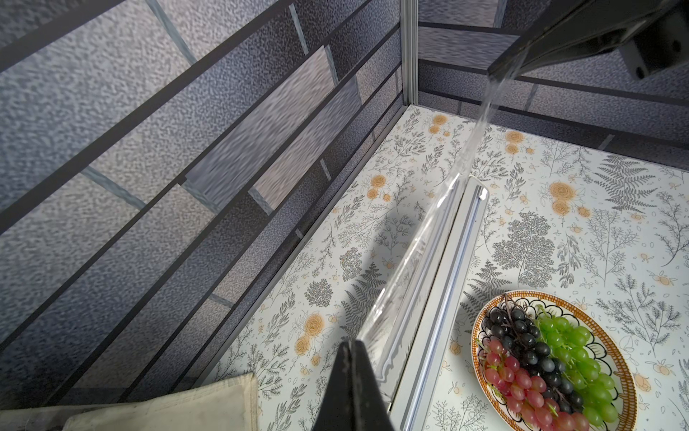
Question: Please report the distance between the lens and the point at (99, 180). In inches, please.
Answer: roughly 11.0 in

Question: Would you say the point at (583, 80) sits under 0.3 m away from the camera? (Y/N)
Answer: N

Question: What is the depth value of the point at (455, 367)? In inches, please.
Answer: roughly 16.1 in

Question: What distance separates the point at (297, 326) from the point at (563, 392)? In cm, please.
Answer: roughly 43.8 cm

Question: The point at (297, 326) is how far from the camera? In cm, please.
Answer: roughly 50.1 cm

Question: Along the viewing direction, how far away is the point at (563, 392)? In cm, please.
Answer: roughly 33.9 cm

